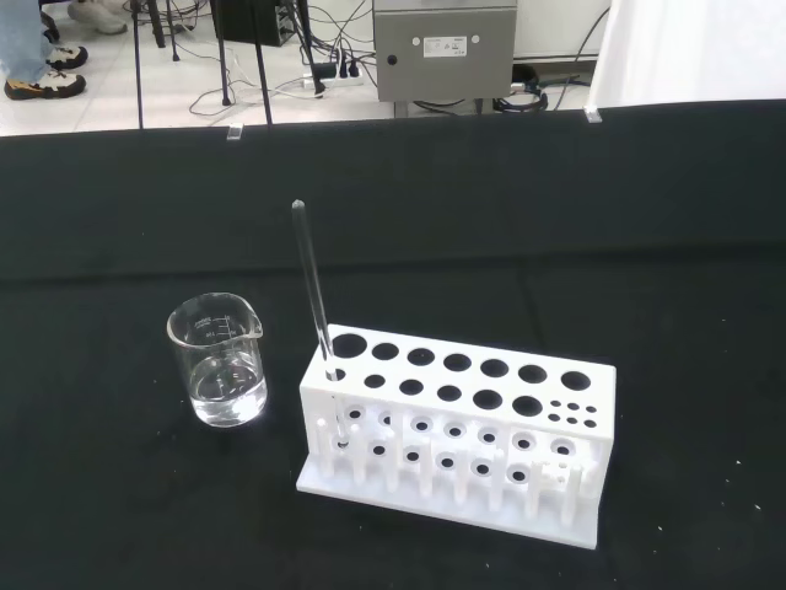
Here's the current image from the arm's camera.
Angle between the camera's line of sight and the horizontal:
40°
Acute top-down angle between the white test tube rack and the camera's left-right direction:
15°
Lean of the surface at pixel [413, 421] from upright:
6°
